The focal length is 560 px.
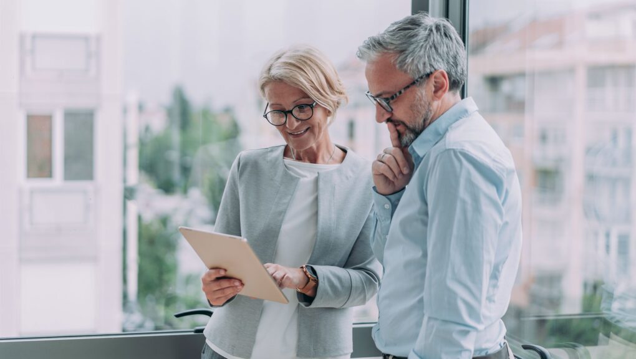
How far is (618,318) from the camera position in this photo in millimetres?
1303

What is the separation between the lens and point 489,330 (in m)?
1.18

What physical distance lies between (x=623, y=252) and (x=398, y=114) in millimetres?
596

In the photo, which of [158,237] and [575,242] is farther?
[158,237]

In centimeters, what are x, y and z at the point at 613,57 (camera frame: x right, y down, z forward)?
(70, -29, 132)

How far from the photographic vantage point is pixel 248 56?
204 cm

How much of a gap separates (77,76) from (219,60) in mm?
484

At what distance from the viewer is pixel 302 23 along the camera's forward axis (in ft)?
6.91

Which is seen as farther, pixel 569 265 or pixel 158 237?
pixel 158 237

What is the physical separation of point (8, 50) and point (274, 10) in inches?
36.1

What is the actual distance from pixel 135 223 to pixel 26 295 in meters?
0.43

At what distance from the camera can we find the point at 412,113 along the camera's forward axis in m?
1.22

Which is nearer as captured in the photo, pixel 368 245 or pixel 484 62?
pixel 368 245

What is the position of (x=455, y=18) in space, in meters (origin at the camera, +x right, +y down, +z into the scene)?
(0.49, -0.57, 1.99)

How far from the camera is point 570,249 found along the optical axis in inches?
58.5

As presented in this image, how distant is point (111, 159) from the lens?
195cm

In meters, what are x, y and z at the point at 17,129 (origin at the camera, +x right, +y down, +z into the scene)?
(-1.01, -0.17, 1.88)

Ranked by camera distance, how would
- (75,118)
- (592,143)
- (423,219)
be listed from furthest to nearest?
(75,118), (592,143), (423,219)

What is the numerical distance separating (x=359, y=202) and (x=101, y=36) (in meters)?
1.09

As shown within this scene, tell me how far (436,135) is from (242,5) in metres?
1.13

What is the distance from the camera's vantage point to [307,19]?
2.11 meters

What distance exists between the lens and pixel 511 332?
70.5 inches

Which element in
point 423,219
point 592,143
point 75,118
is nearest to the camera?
point 423,219
